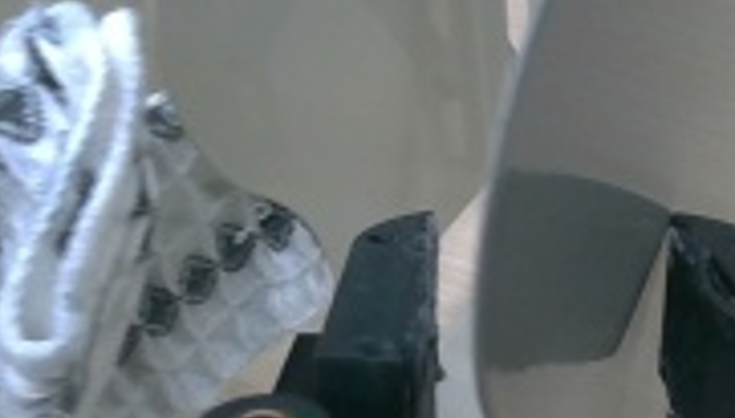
Checking the surface at [83, 330] against the surface at [631, 204], the farther from the camera turns out to be the surface at [83, 330].
Measured from the camera, the closer of the surface at [704, 407] and the surface at [265, 330] is the surface at [704, 407].
The z-distance from the camera to the surface at [395, 241] is 10 centimetres.
From the viewpoint of this photo, the surface at [708, 351] is 9 centimetres away.
